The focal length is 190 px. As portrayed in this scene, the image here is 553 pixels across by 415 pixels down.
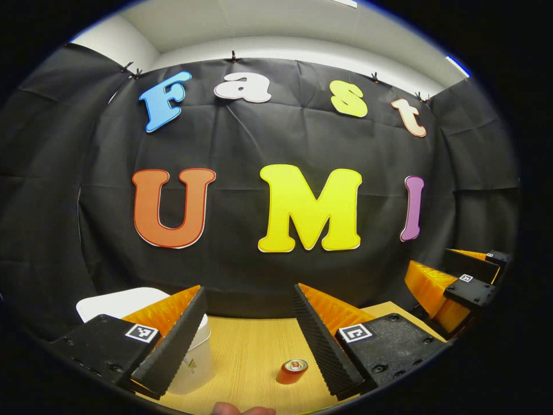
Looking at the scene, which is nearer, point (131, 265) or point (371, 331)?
point (371, 331)

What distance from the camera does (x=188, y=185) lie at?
0.534 m

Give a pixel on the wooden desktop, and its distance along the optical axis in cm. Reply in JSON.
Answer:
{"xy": [245, 346], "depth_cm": 40.8}

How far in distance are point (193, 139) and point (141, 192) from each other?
27.5 centimetres

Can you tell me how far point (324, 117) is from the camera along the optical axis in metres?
0.611

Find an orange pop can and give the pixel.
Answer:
[292,370]

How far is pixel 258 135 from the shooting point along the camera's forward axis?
57.4 cm

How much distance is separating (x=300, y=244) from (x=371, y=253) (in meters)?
0.269

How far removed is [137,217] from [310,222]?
581mm

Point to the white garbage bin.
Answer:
(118, 301)

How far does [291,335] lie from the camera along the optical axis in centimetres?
48.5

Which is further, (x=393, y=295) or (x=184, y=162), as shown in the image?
(x=393, y=295)

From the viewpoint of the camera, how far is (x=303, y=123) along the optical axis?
598mm

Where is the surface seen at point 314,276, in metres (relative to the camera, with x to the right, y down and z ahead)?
(0.133, 0.260, 0.568)

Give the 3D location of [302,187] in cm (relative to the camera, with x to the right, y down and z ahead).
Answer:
(8.1, -7.3, 57.1)

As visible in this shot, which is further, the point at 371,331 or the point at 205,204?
the point at 205,204

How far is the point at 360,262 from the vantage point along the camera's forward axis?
57.2cm

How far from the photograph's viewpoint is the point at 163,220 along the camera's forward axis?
51.4 cm

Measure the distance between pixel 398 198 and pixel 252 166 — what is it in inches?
21.43

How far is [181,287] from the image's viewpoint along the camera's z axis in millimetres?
508
